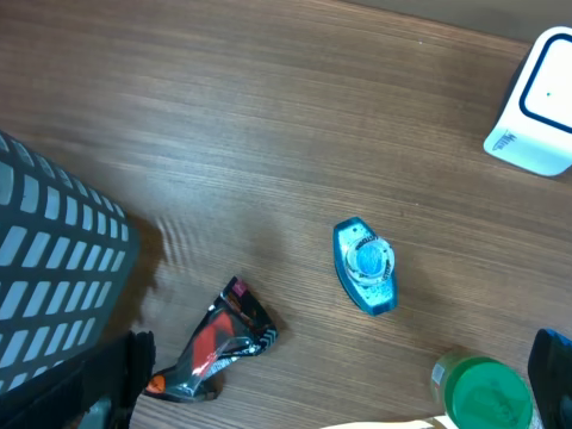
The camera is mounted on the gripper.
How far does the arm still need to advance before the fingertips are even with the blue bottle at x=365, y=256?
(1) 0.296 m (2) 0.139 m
2
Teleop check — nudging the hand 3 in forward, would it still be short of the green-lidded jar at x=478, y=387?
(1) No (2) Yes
2
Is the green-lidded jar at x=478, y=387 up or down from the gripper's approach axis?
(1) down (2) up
1
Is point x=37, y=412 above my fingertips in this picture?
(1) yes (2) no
2
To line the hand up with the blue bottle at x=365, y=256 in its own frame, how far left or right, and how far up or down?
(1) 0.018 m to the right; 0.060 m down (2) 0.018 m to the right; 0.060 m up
1
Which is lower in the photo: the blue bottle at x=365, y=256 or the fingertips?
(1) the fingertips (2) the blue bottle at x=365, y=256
1
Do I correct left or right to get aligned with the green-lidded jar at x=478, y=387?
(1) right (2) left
1
